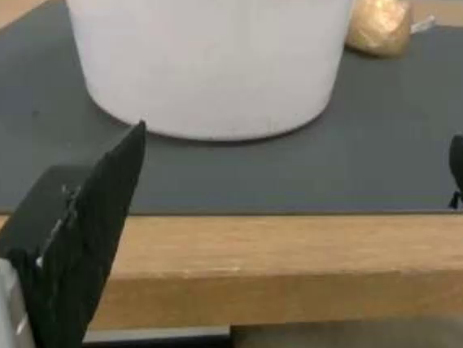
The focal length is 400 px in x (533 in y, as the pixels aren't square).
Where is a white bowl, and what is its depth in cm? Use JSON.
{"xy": [210, 20], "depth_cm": 22.3}
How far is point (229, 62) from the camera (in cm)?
24.1
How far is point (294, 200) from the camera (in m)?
0.23
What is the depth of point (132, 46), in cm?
23.4
